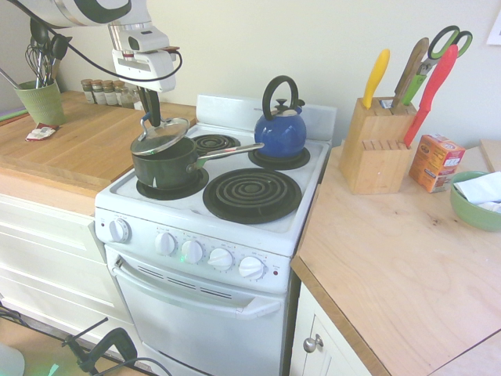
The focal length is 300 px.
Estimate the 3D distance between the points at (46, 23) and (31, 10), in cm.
3.0
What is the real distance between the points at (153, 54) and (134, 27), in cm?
6.5
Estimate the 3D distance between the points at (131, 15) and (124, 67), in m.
0.132
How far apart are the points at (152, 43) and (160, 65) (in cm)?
4.0
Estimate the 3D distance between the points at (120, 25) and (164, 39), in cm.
8.5
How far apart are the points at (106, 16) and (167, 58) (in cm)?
12.0
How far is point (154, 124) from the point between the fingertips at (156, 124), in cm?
1.4
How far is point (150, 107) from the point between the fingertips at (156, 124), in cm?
5.2
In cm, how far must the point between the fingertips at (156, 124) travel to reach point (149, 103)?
6.1
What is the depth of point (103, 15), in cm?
50.9
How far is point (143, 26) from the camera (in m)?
0.590
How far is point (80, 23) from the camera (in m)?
0.532
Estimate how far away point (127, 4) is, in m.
0.535
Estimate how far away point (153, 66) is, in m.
0.579
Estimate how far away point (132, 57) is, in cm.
61.8
